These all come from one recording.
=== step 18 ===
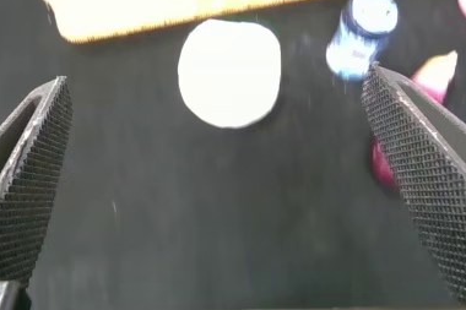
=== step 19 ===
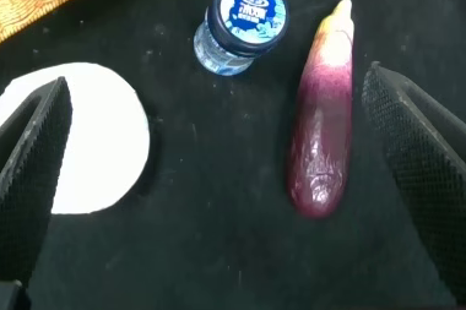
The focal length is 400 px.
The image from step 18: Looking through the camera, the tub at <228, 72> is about 401 millimeters away.
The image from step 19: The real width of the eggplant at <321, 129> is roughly 36 millimeters.
